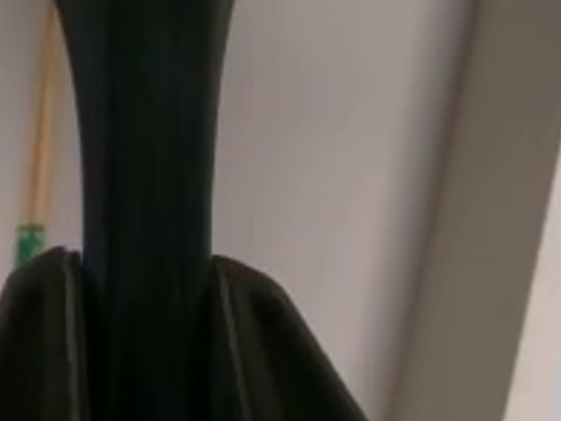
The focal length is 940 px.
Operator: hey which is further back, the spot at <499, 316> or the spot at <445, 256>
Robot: the spot at <445, 256>
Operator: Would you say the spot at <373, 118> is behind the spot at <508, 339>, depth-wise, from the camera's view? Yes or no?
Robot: yes
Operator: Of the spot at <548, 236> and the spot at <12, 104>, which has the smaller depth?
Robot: the spot at <548, 236>
